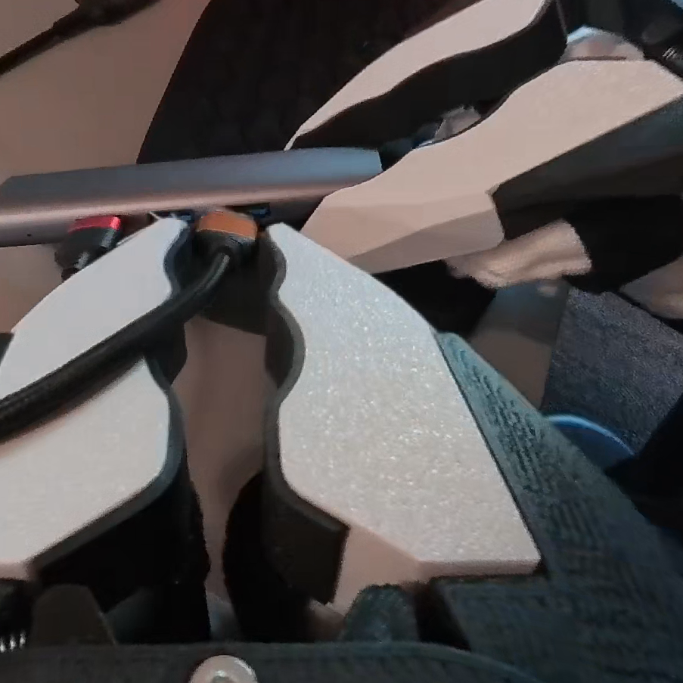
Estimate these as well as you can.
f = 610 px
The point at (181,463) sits 0.074 metres from the camera.
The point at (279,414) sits 0.081 metres from the camera.
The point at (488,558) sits 0.070 metres from the camera.
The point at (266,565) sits 0.155 metres from the camera.
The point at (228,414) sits 0.171 metres from the camera.
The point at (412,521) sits 0.072 metres from the camera.
